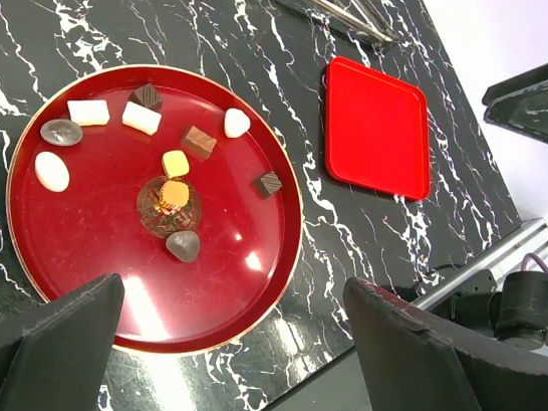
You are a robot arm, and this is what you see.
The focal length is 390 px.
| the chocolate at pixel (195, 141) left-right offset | 5 centimeters to the left |
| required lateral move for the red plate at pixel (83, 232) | left |
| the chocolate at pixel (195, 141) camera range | 43 centimeters |
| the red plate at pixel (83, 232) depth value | 38 centimeters |
